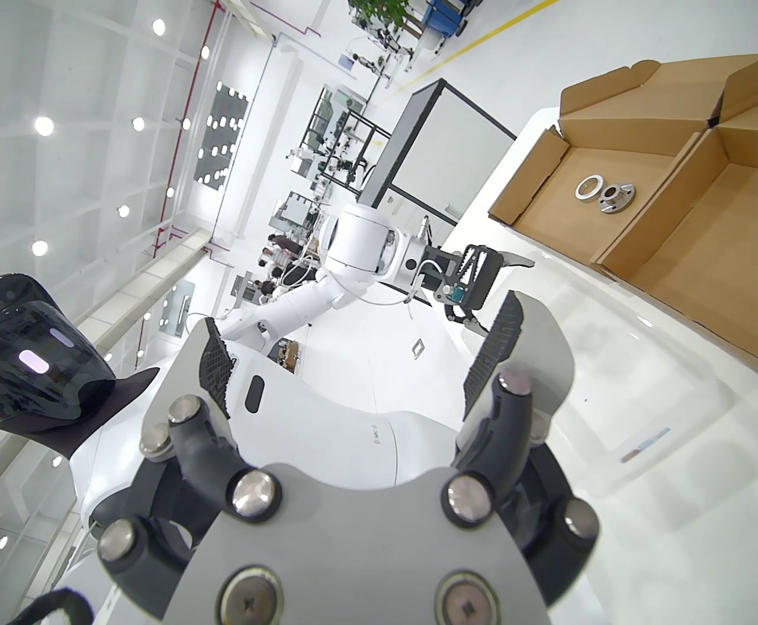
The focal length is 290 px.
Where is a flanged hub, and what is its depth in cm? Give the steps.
Position in the image: (616, 196)
Endpoints: (599, 200), (634, 197)
Size in pixels = sqrt((634 - 599)^2 + (200 - 197)^2) = 35 px
True size: about 5.0 cm
Depth = focal length * true size / size in pixels = 290 * 5.0 / 35 = 41.4 cm
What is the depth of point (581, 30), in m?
1.667
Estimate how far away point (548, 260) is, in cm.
53.0
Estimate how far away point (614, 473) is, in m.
0.320
